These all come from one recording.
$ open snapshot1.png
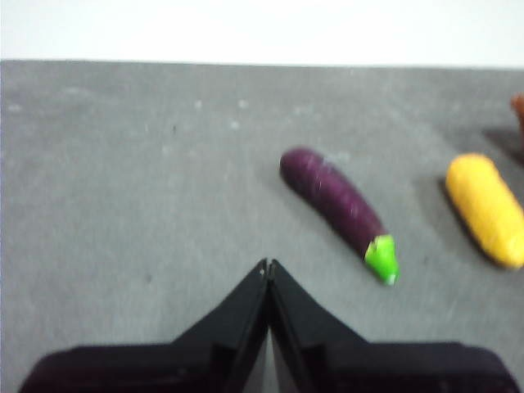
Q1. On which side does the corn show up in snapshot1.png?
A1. right

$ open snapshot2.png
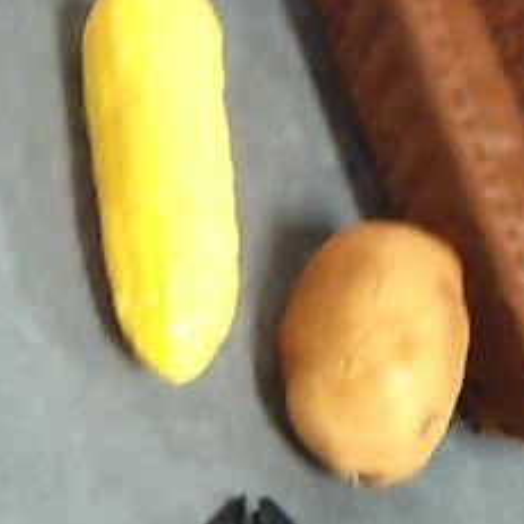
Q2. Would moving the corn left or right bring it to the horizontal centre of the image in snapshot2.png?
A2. right

